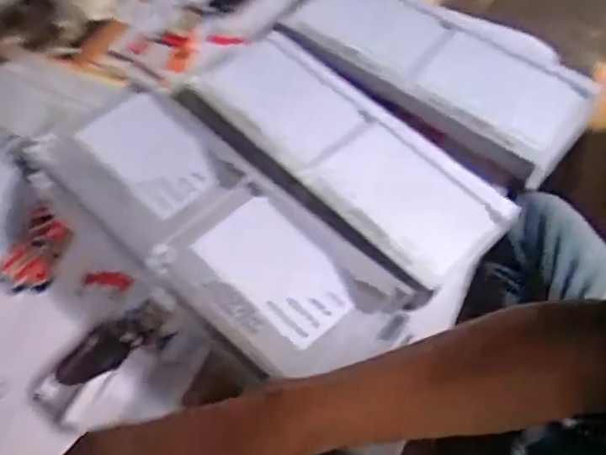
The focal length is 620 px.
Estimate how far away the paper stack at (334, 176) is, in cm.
56.2
